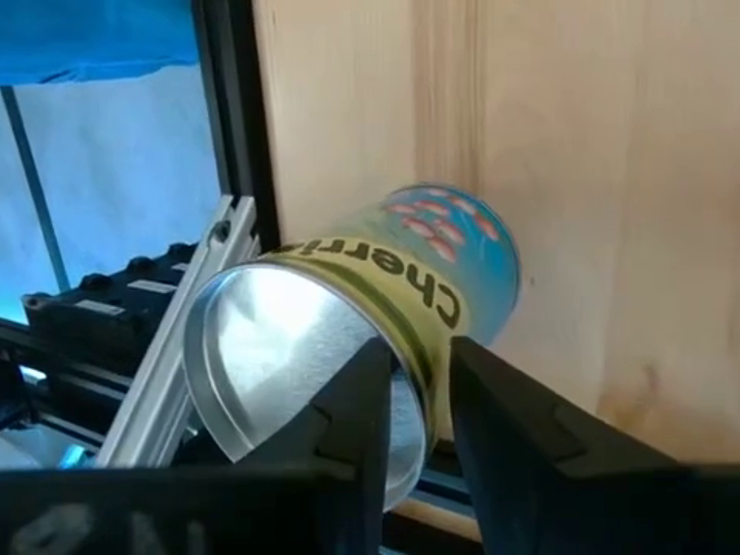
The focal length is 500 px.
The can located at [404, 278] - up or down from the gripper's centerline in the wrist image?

Up.

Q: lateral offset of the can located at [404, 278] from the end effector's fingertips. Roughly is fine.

5 mm left to line up with the can located at [404, 278].

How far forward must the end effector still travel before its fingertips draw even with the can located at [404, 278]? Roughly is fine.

Looks like 12 mm.

